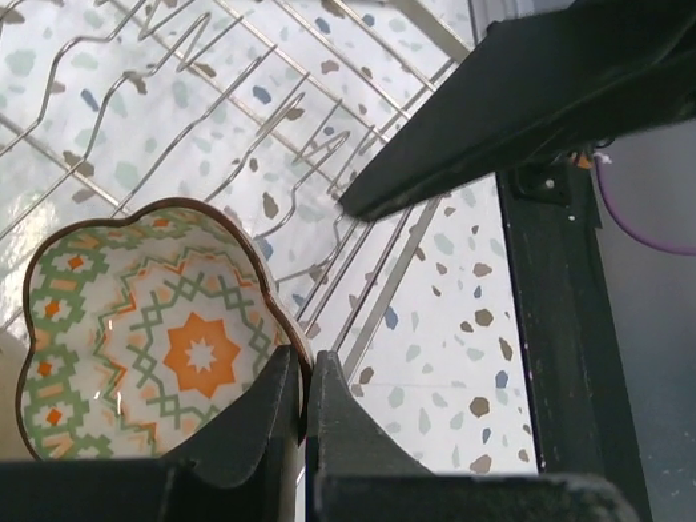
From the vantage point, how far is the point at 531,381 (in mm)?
413

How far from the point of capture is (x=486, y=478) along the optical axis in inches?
1.30

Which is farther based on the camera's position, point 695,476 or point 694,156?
point 694,156

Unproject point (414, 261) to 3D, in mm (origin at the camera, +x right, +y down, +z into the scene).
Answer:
(51, 1, 399)

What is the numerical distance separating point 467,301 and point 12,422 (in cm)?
31.5

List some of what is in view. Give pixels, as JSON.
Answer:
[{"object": "rack wires", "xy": [168, 123]}]

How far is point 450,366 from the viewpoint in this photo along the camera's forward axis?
1.258ft

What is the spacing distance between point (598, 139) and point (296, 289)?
9.84 inches

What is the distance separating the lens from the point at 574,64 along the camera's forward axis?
0.361 ft

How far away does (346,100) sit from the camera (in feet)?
1.379

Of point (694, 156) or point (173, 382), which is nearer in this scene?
point (173, 382)

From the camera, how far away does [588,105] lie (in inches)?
4.29

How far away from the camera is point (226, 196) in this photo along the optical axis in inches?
13.46

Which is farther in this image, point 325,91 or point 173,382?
point 325,91

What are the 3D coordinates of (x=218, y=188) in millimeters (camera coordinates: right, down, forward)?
(-85, -48, 340)

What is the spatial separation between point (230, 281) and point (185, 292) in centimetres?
2.1

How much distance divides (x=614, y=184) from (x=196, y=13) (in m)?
0.442

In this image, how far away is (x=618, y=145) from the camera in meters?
0.581
